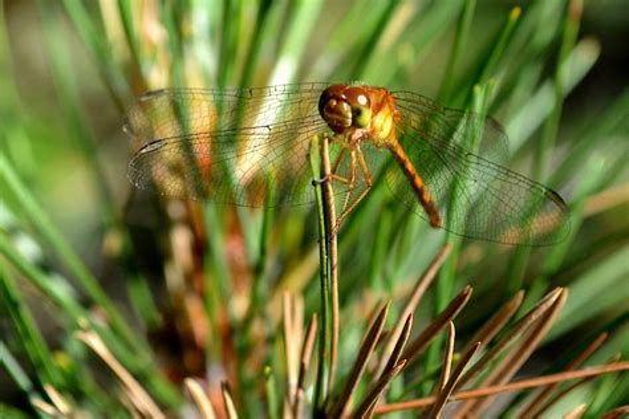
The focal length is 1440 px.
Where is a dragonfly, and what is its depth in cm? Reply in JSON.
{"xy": [364, 151], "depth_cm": 17.6}
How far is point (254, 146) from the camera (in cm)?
16.9
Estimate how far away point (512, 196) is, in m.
0.170
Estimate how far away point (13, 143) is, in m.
0.165
